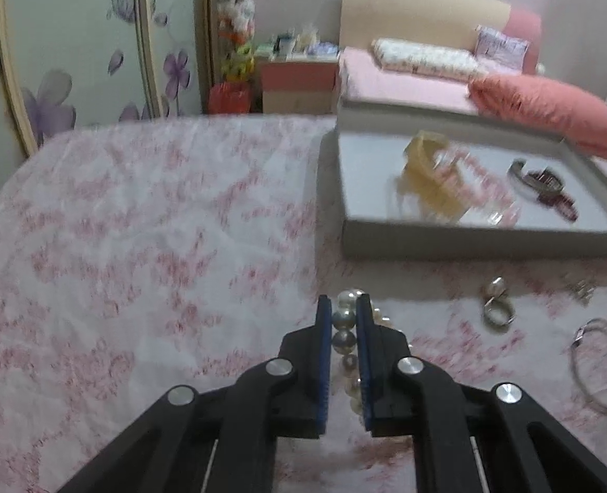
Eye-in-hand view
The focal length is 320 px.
distance camera pixel (537,306)
A: 17.1 centimeters B: 11.8 centimeters C: 24.8 centimeters D: 8.1 centimeters
A
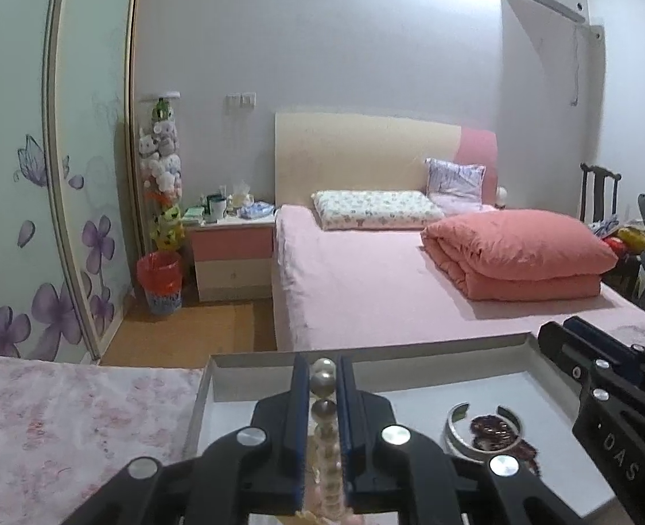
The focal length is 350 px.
distance camera pixel (347,334)
A: 59.3 centimeters B: 92.6 centimeters
B
